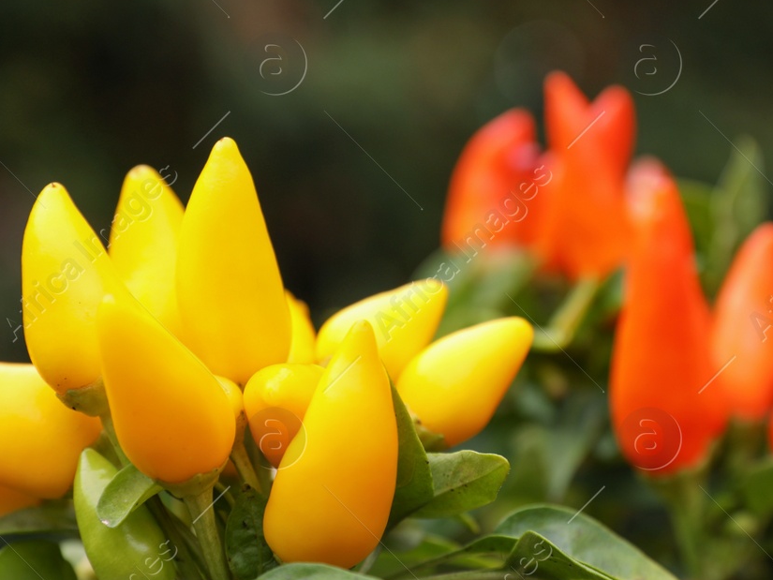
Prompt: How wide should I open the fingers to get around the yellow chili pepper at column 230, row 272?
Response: 0.5 inches.

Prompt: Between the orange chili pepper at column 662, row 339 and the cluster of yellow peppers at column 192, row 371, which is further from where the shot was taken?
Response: The orange chili pepper.

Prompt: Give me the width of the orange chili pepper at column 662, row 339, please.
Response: 0.5 inches.

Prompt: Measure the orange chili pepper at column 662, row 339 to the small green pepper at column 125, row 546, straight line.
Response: 3.6 inches.

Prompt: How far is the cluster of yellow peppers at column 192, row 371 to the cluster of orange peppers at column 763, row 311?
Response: 4.2 inches.

